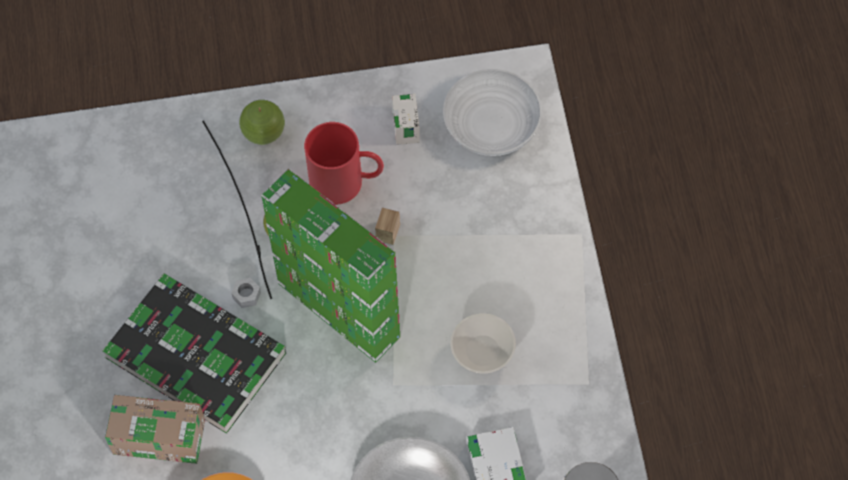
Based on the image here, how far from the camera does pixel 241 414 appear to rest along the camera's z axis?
277.6cm

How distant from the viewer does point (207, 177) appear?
9.719 ft

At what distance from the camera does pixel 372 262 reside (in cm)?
256.5

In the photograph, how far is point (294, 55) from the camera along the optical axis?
386.3 cm

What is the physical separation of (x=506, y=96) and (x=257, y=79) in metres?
0.958

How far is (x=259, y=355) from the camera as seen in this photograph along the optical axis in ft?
9.157

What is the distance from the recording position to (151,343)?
2.803m

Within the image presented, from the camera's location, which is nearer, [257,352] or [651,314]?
[257,352]

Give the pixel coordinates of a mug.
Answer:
(337, 162)

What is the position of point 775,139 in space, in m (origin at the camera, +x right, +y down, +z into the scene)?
(0.710, -0.203, 3.755)

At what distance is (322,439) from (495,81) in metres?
0.664

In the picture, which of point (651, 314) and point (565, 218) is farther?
point (651, 314)

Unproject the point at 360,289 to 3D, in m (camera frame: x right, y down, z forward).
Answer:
(-0.089, 0.069, 2.608)

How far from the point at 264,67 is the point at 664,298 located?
95.8cm

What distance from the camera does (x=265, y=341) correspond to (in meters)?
2.802

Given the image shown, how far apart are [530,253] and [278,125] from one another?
448mm

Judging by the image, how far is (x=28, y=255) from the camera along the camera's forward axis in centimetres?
290.3

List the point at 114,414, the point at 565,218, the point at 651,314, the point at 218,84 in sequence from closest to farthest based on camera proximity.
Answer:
1. the point at 114,414
2. the point at 565,218
3. the point at 651,314
4. the point at 218,84

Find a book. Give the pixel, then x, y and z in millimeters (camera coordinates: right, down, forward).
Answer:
(195, 352), at (-343, 169, 2795)
